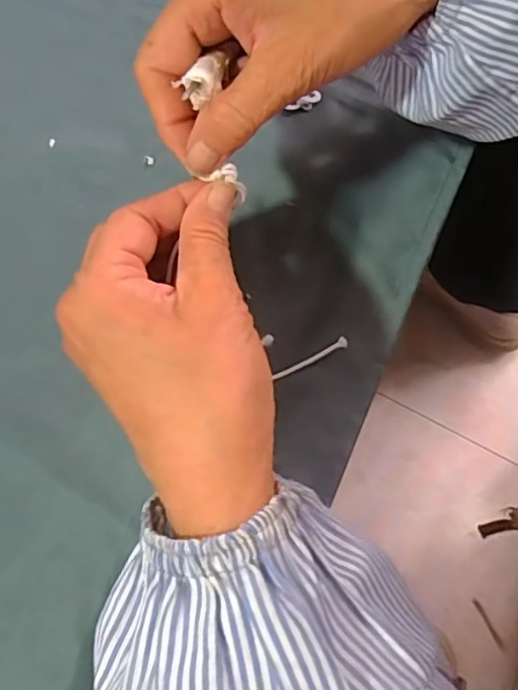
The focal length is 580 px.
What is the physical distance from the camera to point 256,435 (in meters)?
0.20

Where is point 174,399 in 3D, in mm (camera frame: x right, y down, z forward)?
(-27, 15, 197)

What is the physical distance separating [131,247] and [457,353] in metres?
0.67

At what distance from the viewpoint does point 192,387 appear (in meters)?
0.20

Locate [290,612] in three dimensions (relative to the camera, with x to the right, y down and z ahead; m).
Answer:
(0.010, 0.074, 0.187)

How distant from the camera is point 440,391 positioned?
798 mm

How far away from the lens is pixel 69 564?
0.974 ft

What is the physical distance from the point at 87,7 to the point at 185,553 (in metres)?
0.38

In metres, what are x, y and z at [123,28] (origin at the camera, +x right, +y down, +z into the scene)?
(-0.095, -0.223, 0.379)

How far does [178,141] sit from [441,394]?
2.126ft

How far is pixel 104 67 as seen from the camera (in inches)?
14.52

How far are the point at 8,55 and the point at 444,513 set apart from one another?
68.2cm

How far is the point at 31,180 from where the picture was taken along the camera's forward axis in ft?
1.15

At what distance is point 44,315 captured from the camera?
0.33 meters

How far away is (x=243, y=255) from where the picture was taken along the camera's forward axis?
0.32m

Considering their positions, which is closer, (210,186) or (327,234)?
(210,186)

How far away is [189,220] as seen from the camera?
0.23 meters

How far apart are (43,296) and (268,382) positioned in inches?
7.04

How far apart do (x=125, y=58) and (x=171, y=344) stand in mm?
264
